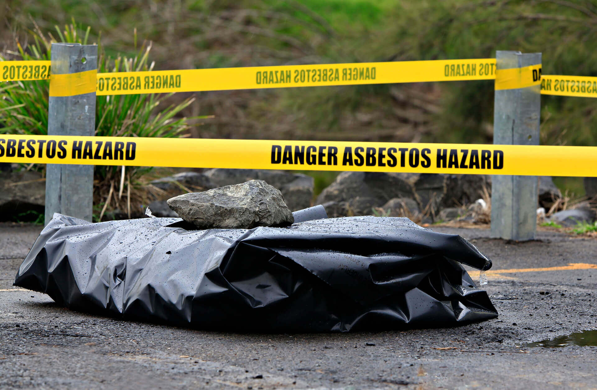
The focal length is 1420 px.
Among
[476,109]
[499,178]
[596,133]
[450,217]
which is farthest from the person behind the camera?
[476,109]

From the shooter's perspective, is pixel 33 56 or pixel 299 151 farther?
pixel 33 56

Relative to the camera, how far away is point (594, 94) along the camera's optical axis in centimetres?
1270

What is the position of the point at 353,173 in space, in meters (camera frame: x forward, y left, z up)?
(17.45, -0.68, 0.26)

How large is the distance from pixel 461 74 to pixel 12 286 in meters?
5.09

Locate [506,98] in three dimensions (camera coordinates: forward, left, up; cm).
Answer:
(1223, -179, 83)

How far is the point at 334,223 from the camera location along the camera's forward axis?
737 centimetres

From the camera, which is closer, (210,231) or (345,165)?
(210,231)

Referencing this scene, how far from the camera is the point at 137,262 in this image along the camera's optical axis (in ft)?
22.3

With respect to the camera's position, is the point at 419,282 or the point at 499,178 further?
the point at 499,178

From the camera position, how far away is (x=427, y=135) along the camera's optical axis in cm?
3469

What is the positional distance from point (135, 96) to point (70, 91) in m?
2.94

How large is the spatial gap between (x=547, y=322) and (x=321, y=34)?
32098mm

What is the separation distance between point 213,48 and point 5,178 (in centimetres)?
2723

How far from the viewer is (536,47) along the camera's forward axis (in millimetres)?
24672

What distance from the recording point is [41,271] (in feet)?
24.2

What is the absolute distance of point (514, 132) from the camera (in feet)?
39.7

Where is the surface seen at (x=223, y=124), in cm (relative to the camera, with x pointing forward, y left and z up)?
(3809, 202, 189)

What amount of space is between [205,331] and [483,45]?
20.1m

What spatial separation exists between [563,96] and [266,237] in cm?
2057

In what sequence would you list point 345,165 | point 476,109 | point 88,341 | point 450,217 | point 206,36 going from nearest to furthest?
point 88,341
point 345,165
point 450,217
point 476,109
point 206,36

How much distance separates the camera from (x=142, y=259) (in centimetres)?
682

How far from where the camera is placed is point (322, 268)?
20.5ft
